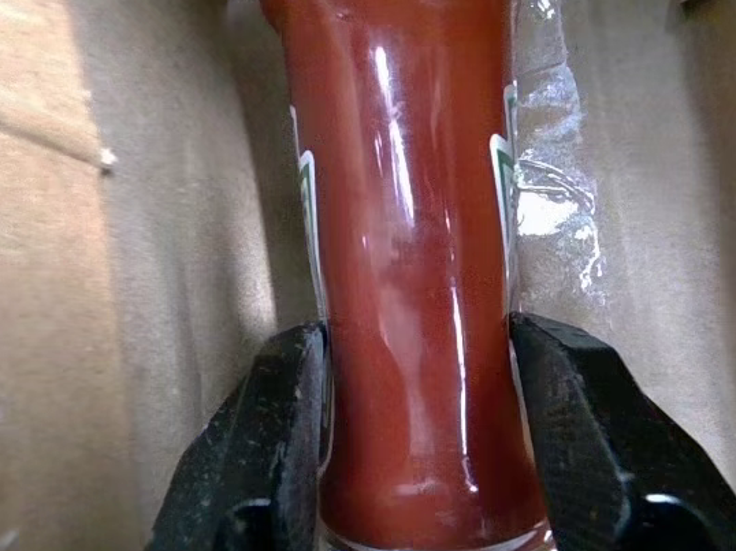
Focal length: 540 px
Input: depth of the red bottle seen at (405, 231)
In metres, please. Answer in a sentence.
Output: Relative to the camera, the red bottle seen at (405, 231) sits at a depth of 0.089 m.
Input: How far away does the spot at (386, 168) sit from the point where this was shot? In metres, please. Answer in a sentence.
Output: From the viewpoint of this photo, the spot at (386, 168) is 0.089 m away.
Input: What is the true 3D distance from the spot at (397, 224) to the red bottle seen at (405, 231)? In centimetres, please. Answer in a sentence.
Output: The straight-line distance between the spot at (397, 224) and the red bottle seen at (405, 231) is 0.2 cm.
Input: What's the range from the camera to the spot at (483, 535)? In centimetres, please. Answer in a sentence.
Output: Measured from the camera, the spot at (483, 535) is 8.8 cm away.
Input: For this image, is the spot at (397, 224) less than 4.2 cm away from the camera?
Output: No
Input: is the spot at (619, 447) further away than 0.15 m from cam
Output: No
